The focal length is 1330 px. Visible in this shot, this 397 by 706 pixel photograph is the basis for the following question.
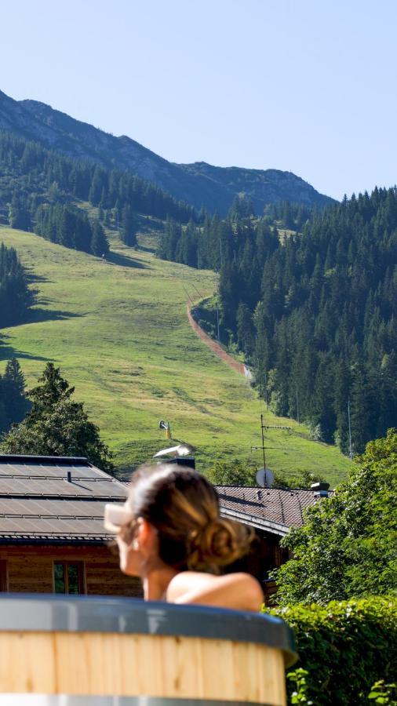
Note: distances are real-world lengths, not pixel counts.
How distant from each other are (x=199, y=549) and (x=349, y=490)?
2607cm

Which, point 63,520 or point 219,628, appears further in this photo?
point 63,520

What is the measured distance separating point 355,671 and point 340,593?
48.2 feet

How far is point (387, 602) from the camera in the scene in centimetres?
1417

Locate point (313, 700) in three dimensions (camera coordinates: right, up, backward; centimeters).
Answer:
(104, -315, -1205)

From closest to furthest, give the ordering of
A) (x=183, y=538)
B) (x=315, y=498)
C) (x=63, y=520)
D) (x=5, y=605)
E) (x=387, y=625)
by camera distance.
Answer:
(x=5, y=605) → (x=183, y=538) → (x=387, y=625) → (x=63, y=520) → (x=315, y=498)

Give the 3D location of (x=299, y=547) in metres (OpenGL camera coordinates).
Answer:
(2.15, -4.16, -28.41)

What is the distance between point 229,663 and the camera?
267 centimetres

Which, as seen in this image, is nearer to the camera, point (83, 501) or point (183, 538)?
point (183, 538)

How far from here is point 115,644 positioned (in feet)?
8.38

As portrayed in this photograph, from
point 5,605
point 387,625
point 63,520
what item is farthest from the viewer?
point 63,520

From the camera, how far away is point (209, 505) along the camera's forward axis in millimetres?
3088

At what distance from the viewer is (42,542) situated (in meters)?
24.1

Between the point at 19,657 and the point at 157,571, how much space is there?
625 mm

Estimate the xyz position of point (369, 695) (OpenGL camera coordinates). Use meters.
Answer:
(1.33, -2.65, -10.31)

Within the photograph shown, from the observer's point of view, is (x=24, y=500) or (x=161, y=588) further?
(x=24, y=500)

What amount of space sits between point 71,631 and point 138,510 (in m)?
0.65

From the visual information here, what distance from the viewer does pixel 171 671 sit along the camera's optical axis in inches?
103

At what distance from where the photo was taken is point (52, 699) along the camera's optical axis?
98.9 inches

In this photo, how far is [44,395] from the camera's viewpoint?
79.8 metres

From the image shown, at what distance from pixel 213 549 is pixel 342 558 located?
974 inches

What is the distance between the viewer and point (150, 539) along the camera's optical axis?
123 inches

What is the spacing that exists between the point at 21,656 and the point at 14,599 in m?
0.17
